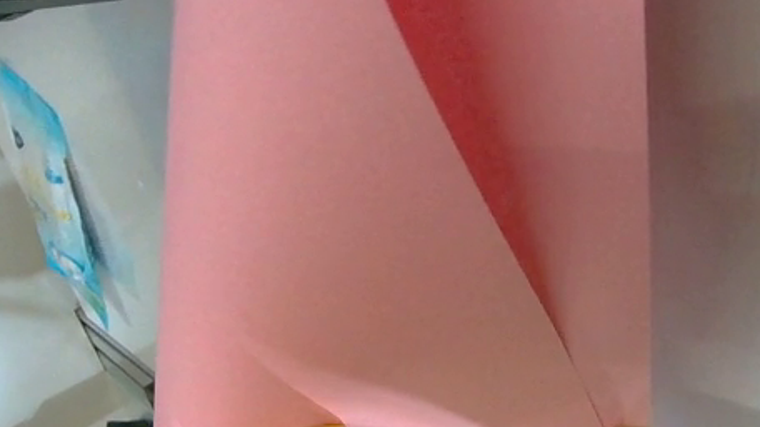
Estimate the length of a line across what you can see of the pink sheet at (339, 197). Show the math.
Physical span ≈ 6.7 cm
Edge pixels: (167, 197), (645, 197)
Apparent span = 645 − 167 = 478 px
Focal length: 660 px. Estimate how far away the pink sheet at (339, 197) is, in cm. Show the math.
Distance = focal length × physical span ÷ apparent span = 660 × 6.7 ÷ 478 = 9.3 cm
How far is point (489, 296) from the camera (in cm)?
9.1
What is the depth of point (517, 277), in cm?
9.1
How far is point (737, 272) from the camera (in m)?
0.100
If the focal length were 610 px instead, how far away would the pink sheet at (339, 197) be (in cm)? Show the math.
Distance = focal length × physical span ÷ apparent span = 610 × 6.7 ÷ 478 = 8.6 cm
